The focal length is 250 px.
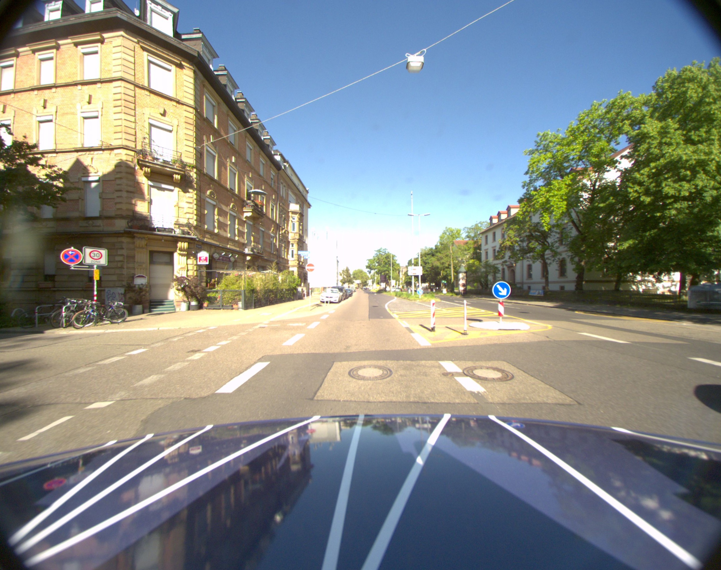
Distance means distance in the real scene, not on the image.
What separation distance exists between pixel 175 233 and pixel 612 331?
67.3ft

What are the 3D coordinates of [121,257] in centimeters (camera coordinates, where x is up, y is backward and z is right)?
(164, -1363, -1294)

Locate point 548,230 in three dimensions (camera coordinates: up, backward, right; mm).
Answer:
(6530, -29149, 21483)

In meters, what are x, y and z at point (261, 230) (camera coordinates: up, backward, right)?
(5.80, -25.67, -10.16)

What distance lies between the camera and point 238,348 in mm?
6981

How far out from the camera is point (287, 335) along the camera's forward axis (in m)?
8.69

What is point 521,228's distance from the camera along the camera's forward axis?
28.2 metres

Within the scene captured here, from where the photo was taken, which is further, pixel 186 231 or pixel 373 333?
pixel 186 231

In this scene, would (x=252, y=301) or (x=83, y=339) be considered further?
(x=252, y=301)

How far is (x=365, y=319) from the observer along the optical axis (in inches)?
491

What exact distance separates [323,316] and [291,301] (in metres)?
11.3

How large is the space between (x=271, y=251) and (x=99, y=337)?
65.9 ft

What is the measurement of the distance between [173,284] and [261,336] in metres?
10.1

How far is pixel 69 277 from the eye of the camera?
45.9 ft

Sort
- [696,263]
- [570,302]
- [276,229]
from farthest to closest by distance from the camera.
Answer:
1. [276,229]
2. [570,302]
3. [696,263]

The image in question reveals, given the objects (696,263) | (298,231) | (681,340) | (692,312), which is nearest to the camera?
(681,340)

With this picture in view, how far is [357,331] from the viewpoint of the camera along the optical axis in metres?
8.89

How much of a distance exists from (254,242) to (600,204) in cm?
2914

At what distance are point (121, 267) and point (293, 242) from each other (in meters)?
21.6

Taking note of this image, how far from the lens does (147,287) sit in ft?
46.7

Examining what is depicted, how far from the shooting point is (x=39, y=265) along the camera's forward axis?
1428cm

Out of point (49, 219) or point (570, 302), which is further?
point (570, 302)

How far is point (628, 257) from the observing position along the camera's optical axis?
59.2ft
